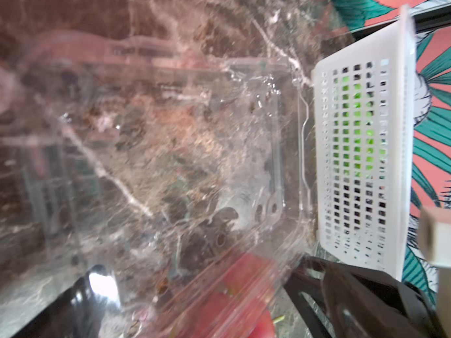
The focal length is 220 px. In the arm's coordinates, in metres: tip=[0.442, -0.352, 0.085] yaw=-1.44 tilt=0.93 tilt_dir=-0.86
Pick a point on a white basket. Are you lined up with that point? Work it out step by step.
White basket: at (364, 80)
Where the gripper would land if it went straight down: (140, 238)
Offset right in the image ≈ 0.246 m
Offset up in the image ≈ 0.125 m
Image right, in the arm's axes = (cos(yaw), sin(yaw)) = (cos(-1.44), sin(-1.44)) = (0.130, -0.991)
Image up, in the arm's axes = (-sin(yaw), cos(yaw)) = (0.991, 0.130)
Move = offset right × image right + offset up × image up = 0.246 × (0.130, -0.991) + 0.125 × (0.991, 0.130) = (0.156, -0.228) m
New position = tip + move = (0.442, -0.352) + (0.156, -0.228) = (0.598, -0.580) m
Length of the move = √(0.156² + (-0.228)²) = 0.276 m
Lined up (within 0.02 m)? 0.276 ≥ 0.02, so no
